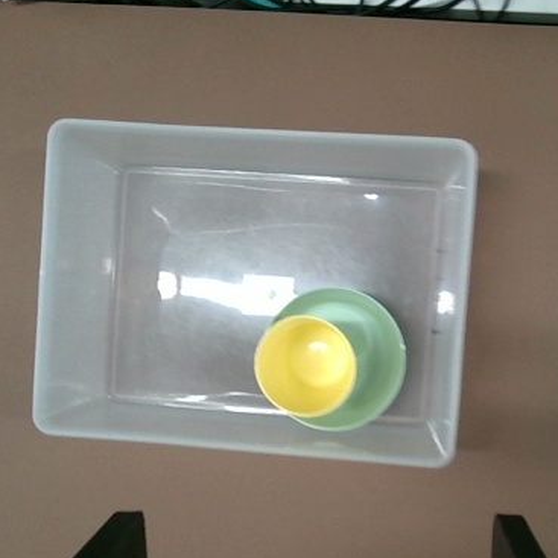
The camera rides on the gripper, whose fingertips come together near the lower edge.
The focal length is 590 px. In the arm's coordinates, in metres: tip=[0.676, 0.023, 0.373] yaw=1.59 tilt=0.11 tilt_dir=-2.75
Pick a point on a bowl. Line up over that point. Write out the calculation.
Bowl: at (380, 367)
Where the gripper would land: (360, 411)
Offset right in the picture ≈ 0.018 m
Offset up in the picture ≈ 0.035 m
Picture right, in the arm's axes = (cos(yaw), sin(yaw)) = (cos(1.59), sin(1.59)) = (-0.019, 1.000)
Picture up, in the arm's axes = (-sin(yaw), cos(yaw)) = (-1.000, -0.019)
Move = offset right × picture right + offset up × picture up = 0.018 × (-0.019, 1.000) + 0.035 × (-1.000, -0.019) = (-0.035, 0.017) m
New position = tip + move = (0.676, 0.023) + (-0.035, 0.017) = (0.641, 0.040) m
Length of the move = √((-0.035)² + 0.017²) = 0.039 m
Lined up to begin with (within 0.02 m)? 0.039 ≥ 0.02, so no
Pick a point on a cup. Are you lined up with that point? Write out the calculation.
Cup: at (306, 364)
Where the gripper would land: (360, 411)
Offset right in the picture ≈ -0.039 m
Offset up in the picture ≈ 0.040 m
Picture right, in the arm's axes = (cos(yaw), sin(yaw)) = (cos(1.59), sin(1.59)) = (-0.019, 1.000)
Picture up, in the arm's axes = (-sin(yaw), cos(yaw)) = (-1.000, -0.019)
Move = offset right × picture right + offset up × picture up = -0.039 × (-0.019, 1.000) + 0.040 × (-1.000, -0.019) = (-0.039, -0.040) m
New position = tip + move = (0.676, 0.023) + (-0.039, -0.040) = (0.637, -0.017) m
Length of the move = √((-0.039)² + (-0.040)²) = 0.056 m
Lined up (within 0.02 m)? 0.056 ≥ 0.02, so no
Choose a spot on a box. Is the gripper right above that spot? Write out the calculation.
Box: at (169, 245)
Where the gripper would land: (360, 411)
Offset right in the picture ≈ -0.173 m
Offset up in the picture ≈ 0.147 m
Picture right, in the arm's axes = (cos(yaw), sin(yaw)) = (cos(1.59), sin(1.59)) = (-0.019, 1.000)
Picture up, in the arm's axes = (-sin(yaw), cos(yaw)) = (-1.000, -0.019)
Move = offset right × picture right + offset up × picture up = -0.173 × (-0.019, 1.000) + 0.147 × (-1.000, -0.019) = (-0.144, -0.176) m
New position = tip + move = (0.676, 0.023) + (-0.144, -0.176) = (0.532, -0.153) m
Length of the move = √((-0.144)² + (-0.176)²) = 0.227 m
Lined up (within 0.02 m)? 0.227 ≥ 0.02, so no
